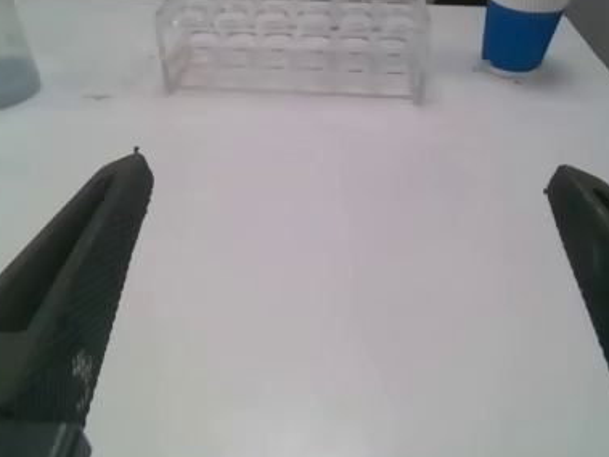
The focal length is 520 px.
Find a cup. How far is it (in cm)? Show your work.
Location: (526, 8)
Opposite edges: (485, 15), (558, 22)
Apparent size = √((558 - 485)² + (22 - 15)²) = 73 px
Real size ≈ 6.5 cm
Depth = focal length · real size / apparent size = 520 · 6.5 / 73 = 46.3 cm
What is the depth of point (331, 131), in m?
0.436
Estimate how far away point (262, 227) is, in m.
0.349
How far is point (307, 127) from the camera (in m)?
0.440
